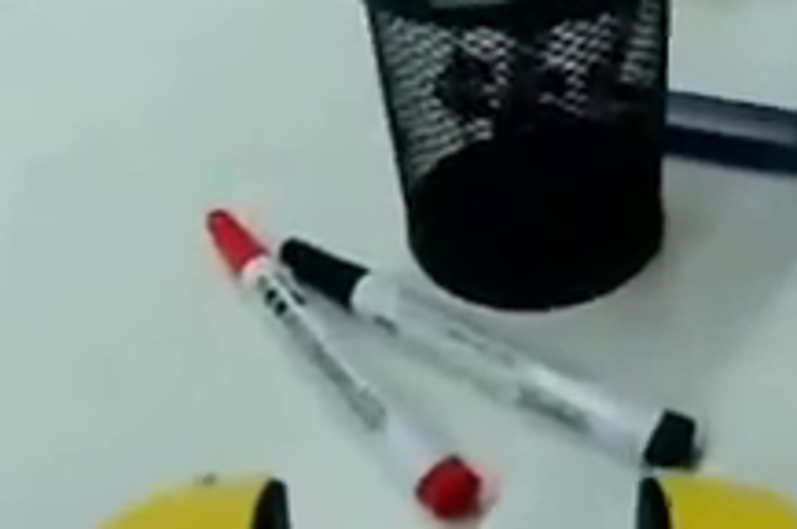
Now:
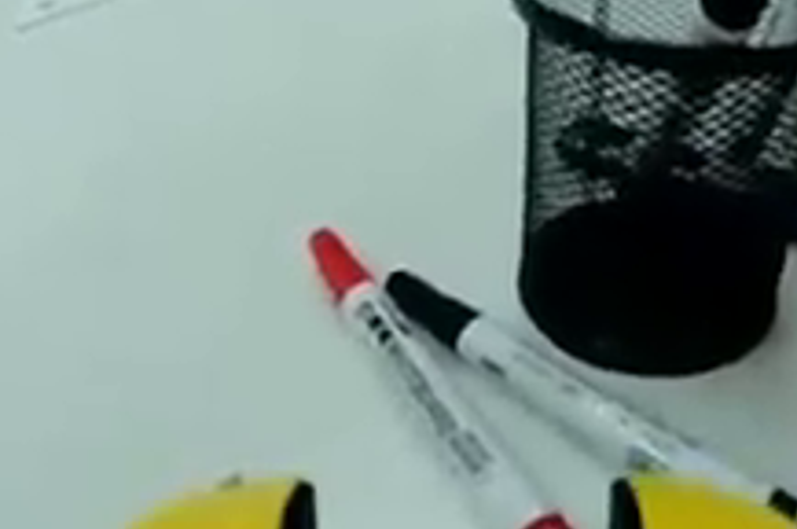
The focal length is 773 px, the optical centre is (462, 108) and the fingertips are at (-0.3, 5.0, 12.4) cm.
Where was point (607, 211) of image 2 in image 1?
[481, 155]
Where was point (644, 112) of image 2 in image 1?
[490, 58]
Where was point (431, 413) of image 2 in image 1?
[330, 375]
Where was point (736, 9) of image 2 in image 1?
out of view
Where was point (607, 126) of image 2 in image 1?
[480, 63]
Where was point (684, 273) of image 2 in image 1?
[565, 205]
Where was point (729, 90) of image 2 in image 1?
[560, 32]
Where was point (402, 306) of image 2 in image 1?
[296, 274]
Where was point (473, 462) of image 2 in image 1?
[371, 417]
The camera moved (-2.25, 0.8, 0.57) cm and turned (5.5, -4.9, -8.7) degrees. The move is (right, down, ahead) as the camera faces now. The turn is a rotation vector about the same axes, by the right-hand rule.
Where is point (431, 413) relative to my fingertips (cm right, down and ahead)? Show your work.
Match in image 1: (330, 375)
Lens distortion: too large to triangulate
Depth ≈ 17.9 cm
Right of the camera ≈ -0.8 cm
Down from the camera ≈ 7.5 cm
Offset = (right, down, depth) − fingertips = (-0.8, 7.5, 17.9) − (-0.3, 5.0, 12.4) = (-0.5, 2.5, 5.5) cm
Would closing now pinch that exact spot? no
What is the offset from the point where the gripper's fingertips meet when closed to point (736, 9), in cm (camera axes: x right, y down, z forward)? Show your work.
Match in image 1: out of view, so can't triangulate
Depth ≈ 14.5 cm
Right of the camera ≈ 5.4 cm
Down from the camera ≈ -2.0 cm
Offset = (right, down, depth) − fingertips = (5.4, -2.0, 14.5) − (-0.3, 5.0, 12.4) = (5.7, -7.0, 2.1) cm
Would closing now pinch that exact spot? no
